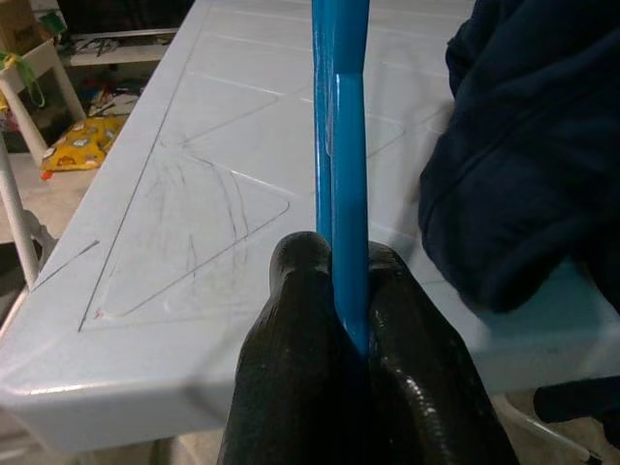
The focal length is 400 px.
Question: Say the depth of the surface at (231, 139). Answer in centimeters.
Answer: 26.2 cm, roughly.

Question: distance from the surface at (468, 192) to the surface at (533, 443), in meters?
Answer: Close to 0.844 m.

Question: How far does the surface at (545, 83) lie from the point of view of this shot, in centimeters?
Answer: Around 13.2 cm.

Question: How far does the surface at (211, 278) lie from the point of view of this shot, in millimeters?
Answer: That's 168 mm.

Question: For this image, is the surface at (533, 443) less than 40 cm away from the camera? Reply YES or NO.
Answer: NO.

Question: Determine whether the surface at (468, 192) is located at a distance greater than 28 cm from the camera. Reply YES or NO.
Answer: NO.

